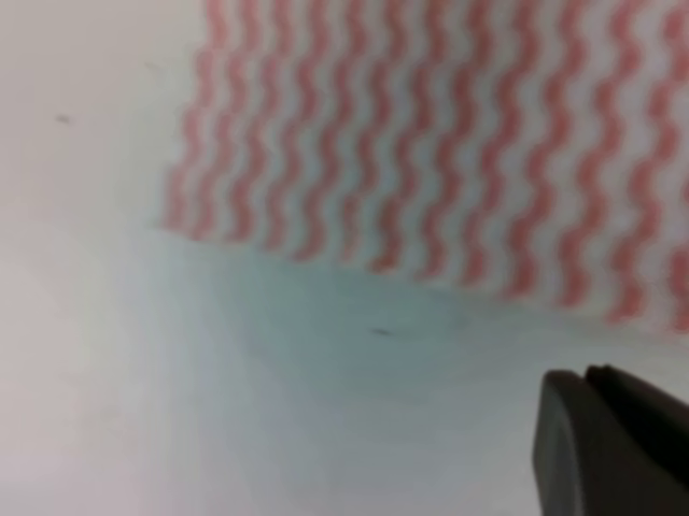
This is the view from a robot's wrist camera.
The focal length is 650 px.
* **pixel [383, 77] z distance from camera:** 214 mm
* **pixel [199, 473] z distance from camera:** 242 mm
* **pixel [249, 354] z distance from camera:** 234 mm
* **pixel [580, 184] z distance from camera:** 191 mm
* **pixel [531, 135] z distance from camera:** 196 mm
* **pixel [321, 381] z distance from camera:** 223 mm
